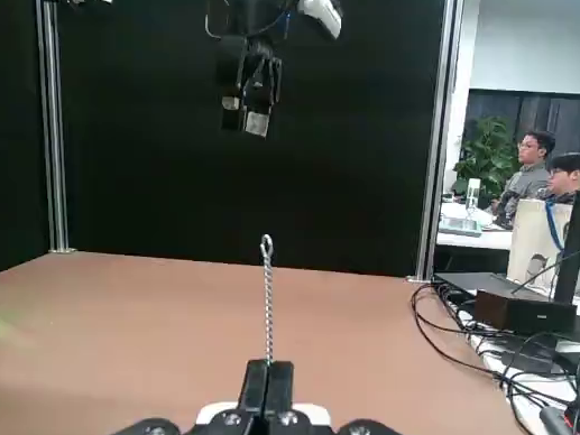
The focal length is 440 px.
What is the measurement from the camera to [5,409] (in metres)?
0.599

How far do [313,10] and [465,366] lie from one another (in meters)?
0.663

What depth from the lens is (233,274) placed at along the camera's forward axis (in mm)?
1262

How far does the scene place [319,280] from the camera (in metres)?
1.246

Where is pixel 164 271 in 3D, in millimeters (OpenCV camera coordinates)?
(-358, 156, 1238)

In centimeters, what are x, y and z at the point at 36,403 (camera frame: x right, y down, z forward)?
(-36.5, 26.7, 61.7)

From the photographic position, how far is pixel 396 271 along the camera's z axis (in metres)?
1.292

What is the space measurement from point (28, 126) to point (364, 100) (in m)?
0.940

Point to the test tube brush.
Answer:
(267, 296)

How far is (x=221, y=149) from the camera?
127.9cm

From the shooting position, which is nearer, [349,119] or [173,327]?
[173,327]

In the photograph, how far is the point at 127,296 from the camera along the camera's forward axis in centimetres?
104.0

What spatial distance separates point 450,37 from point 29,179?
48.51 inches

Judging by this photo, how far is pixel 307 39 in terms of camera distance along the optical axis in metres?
1.197

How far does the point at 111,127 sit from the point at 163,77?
21.6cm

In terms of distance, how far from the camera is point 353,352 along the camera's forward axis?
0.825 metres

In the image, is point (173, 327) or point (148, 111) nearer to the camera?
point (173, 327)
